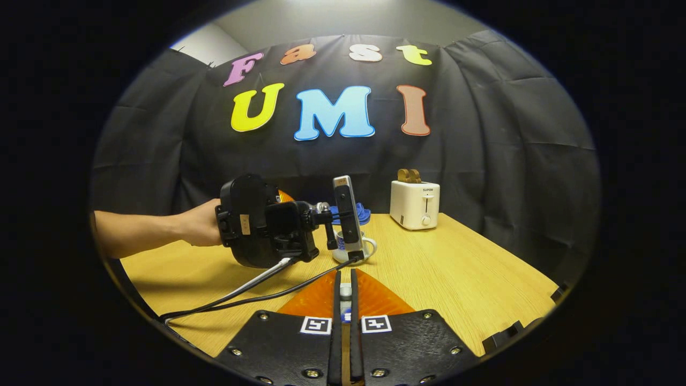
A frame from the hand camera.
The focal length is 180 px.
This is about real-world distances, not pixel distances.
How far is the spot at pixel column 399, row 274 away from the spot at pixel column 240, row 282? 11.7 in
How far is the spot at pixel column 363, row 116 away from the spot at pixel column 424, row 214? 20.7 in
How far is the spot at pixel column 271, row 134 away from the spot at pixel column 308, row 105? 9.0 in
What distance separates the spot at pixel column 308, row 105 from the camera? 26.3 in
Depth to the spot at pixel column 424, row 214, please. 19.5 in
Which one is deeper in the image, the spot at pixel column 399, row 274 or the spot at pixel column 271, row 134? the spot at pixel column 271, row 134
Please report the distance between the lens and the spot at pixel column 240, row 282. 9.2 in
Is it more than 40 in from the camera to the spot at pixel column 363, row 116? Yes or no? no
